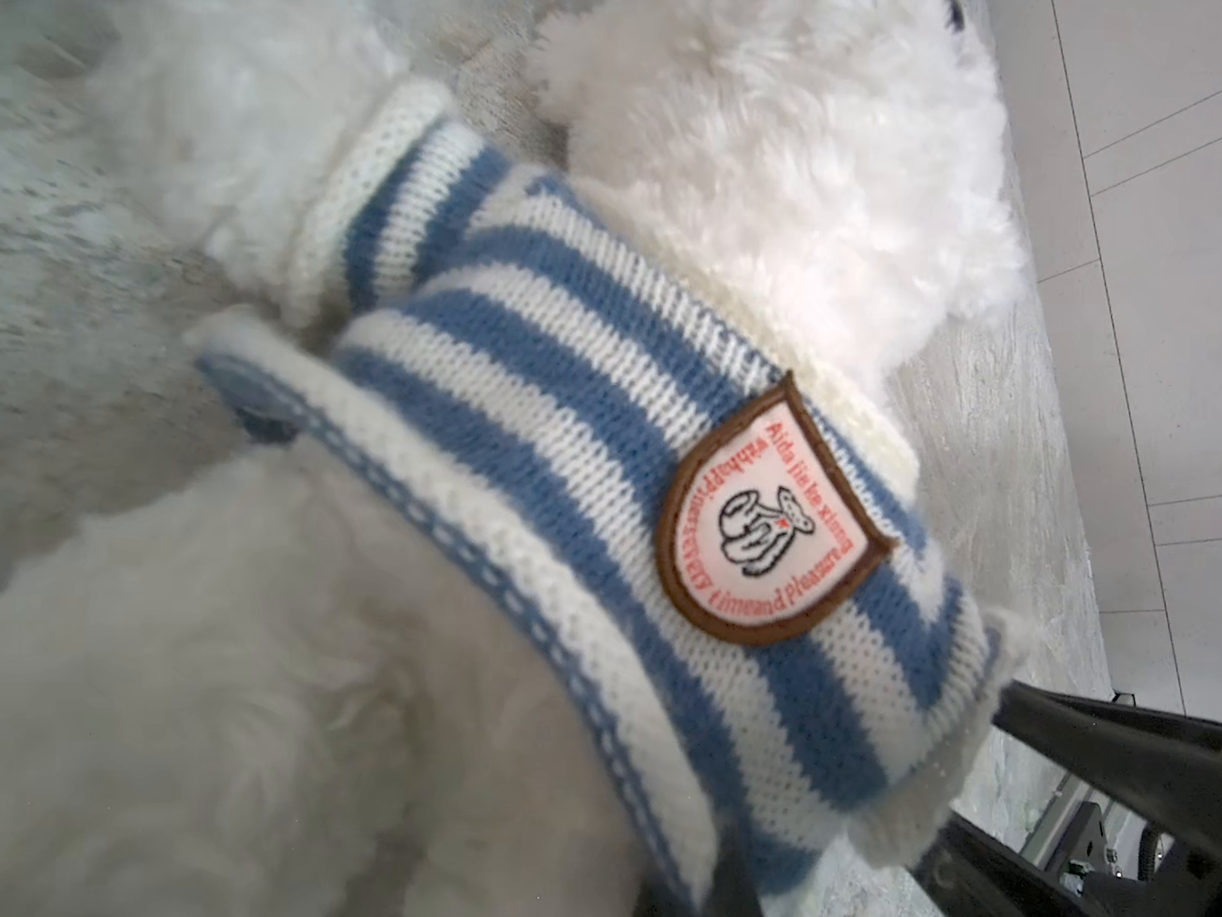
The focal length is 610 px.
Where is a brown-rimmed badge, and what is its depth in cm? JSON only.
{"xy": [769, 541], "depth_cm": 9.3}
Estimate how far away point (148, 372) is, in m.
0.12
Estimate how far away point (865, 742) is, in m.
0.09
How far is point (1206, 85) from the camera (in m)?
0.55
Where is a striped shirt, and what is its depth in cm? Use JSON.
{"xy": [527, 374], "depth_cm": 8.9}
